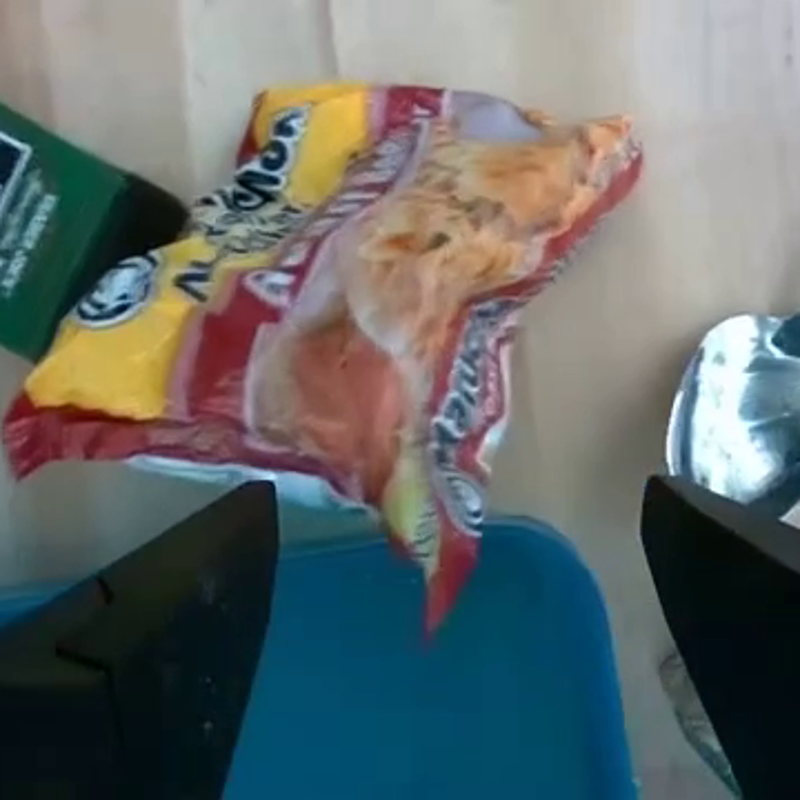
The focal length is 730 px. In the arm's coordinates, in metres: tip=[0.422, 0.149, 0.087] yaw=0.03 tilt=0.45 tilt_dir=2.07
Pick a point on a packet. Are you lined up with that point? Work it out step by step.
Packet: pixel (285, 345)
Spot straight below the gripper: (519, 475)
Error right in the image ≈ -0.037 m
Error up in the image ≈ 0.028 m
Image right, in the arm's axes = (cos(yaw), sin(yaw)) = (cos(0.03), sin(0.03)) = (1.000, 0.030)
Image up, in the arm's axes = (-sin(yaw), cos(yaw)) = (-0.030, 1.000)
Move = error right × image right + error up × image up = -0.037 × (1.000, 0.030) + 0.028 × (-0.030, 1.000) = (-0.038, 0.027) m
Goal = tip + move = (0.422, 0.149) + (-0.038, 0.027) = (0.384, 0.176) m
Distance to move = √((-0.038)² + 0.027²) = 0.047 m
Lined up (within 0.02 m)? 0.047 ≥ 0.02, so no
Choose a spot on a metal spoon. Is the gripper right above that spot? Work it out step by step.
Metal spoon: pixel (763, 403)
Spot straight below the gripper: (519, 475)
Error right in the image ≈ 0.061 m
Error up in the image ≈ 0.020 m
Image right, in the arm's axes = (cos(yaw), sin(yaw)) = (cos(0.03), sin(0.03)) = (1.000, 0.030)
Image up, in the arm's axes = (-sin(yaw), cos(yaw)) = (-0.030, 1.000)
Move = error right × image right + error up × image up = 0.061 × (1.000, 0.030) + 0.020 × (-0.030, 1.000) = (0.060, 0.022) m
Goal = tip + move = (0.422, 0.149) + (0.060, 0.022) = (0.482, 0.171) m
Distance to move = √(0.060² + 0.022²) = 0.064 m
Lined up (within 0.02 m)? 0.064 ≥ 0.02, so no
